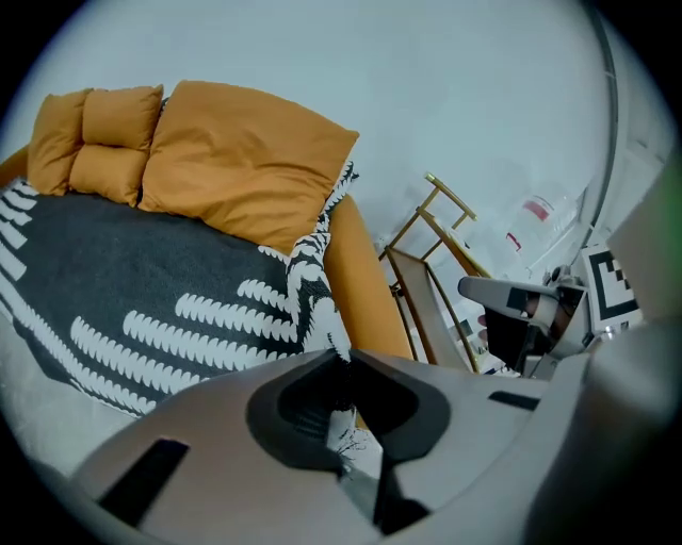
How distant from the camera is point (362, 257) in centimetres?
34.1

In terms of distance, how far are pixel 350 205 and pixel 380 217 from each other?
10.10 inches

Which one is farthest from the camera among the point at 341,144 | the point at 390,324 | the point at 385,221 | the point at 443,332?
the point at 385,221

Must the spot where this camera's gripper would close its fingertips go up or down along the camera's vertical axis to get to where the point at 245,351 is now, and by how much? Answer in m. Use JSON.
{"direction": "down", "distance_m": 0.076}

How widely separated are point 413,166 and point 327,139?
39.0 cm

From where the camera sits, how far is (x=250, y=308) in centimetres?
26.8

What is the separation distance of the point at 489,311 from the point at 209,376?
38.4cm

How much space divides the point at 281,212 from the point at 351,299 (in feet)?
0.830

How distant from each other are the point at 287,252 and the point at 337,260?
13.8cm

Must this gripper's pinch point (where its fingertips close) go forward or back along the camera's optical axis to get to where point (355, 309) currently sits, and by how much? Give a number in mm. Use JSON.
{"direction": "forward", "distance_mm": 156}

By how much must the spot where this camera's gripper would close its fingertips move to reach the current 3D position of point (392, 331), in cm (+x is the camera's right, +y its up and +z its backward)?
(7.2, -4.0, -12.8)

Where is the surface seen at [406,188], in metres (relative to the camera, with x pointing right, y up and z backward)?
(0.270, 0.347, -0.599)

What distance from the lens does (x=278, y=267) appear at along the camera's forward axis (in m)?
0.367

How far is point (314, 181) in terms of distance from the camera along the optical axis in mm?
356

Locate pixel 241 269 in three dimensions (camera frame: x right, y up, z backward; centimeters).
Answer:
(-21.4, 0.5, -31.3)

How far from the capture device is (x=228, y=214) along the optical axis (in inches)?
12.46

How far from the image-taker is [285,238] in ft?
1.236

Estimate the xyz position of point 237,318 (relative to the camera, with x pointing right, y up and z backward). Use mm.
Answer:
(-180, -81, -244)

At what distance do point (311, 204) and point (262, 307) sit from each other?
25.8 centimetres

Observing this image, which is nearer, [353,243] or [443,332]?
[353,243]

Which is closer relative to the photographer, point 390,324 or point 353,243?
point 390,324

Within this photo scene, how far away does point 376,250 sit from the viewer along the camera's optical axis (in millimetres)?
826

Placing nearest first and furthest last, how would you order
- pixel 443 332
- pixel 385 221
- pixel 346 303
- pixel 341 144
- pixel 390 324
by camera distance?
pixel 390 324
pixel 346 303
pixel 341 144
pixel 443 332
pixel 385 221

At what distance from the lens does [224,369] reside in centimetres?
19.5

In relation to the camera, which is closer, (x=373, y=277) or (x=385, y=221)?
(x=373, y=277)

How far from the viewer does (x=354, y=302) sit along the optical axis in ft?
0.897

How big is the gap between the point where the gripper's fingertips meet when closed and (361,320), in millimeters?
145
